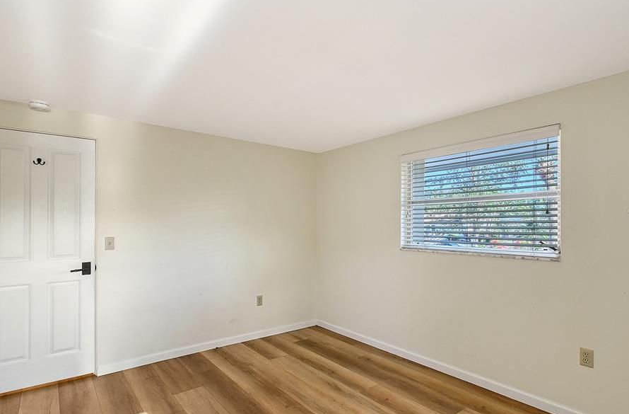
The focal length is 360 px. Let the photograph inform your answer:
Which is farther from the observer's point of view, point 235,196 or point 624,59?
point 235,196

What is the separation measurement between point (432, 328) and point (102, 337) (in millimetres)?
3048

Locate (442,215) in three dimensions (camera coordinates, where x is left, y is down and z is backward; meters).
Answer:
(-1.21, 0.08, -3.41)

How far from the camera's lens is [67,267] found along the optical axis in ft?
9.88

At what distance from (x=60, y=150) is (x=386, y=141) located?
312 cm

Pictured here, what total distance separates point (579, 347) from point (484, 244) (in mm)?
943

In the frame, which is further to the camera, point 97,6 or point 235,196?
point 235,196

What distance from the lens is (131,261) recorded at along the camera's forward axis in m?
3.33

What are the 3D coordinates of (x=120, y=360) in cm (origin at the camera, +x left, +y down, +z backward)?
(181, 143, -324)

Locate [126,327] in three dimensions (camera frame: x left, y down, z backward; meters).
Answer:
(1.77, 1.13, -3.29)

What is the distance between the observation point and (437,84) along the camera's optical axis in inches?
99.0

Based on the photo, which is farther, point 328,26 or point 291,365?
point 291,365

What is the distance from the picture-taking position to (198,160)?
3.79 meters

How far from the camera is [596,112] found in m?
2.44

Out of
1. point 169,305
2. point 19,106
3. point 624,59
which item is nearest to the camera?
point 624,59

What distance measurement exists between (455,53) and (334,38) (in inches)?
28.2

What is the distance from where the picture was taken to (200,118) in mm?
3297

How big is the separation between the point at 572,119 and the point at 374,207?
196 centimetres

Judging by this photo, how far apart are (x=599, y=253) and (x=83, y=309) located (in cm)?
403

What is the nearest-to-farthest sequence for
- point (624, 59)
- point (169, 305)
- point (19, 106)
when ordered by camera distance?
point (624, 59) → point (19, 106) → point (169, 305)

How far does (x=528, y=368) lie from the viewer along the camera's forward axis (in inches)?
107

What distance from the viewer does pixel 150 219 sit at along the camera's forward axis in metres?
3.45

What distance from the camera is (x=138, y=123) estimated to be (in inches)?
135
